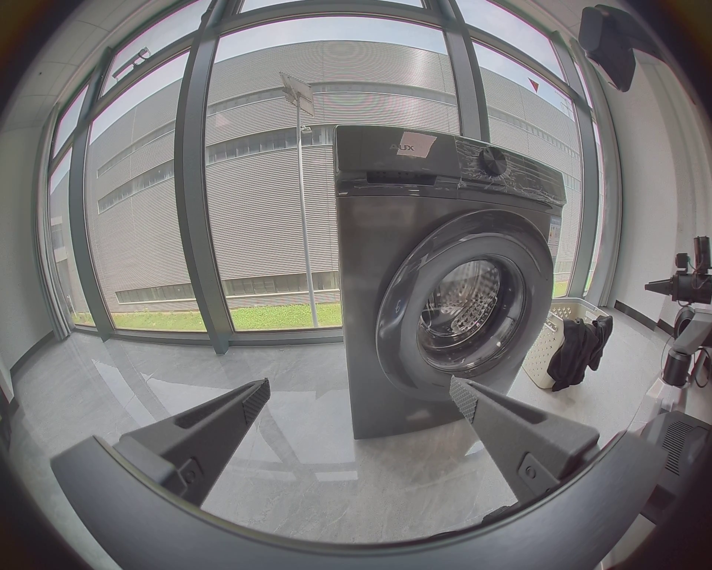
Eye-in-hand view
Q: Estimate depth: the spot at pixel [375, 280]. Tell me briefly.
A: Depth: 34.5 cm.
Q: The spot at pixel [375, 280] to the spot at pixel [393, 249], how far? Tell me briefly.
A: About 6.3 cm apart.
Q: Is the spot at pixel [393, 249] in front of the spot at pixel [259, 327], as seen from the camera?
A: Yes
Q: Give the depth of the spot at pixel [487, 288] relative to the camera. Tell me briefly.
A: Maybe 41.8 cm.
